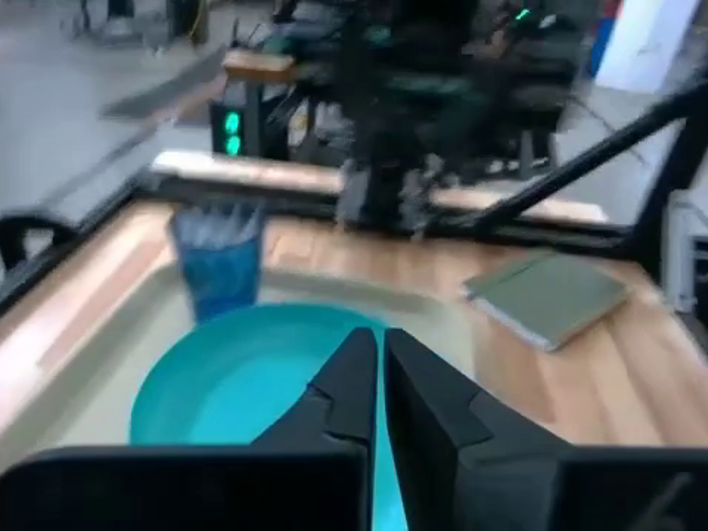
Would the cup make it through a 200mm-wide passage?
yes
How far does the cup extend at its longest?
Roughly 104mm at its longest.
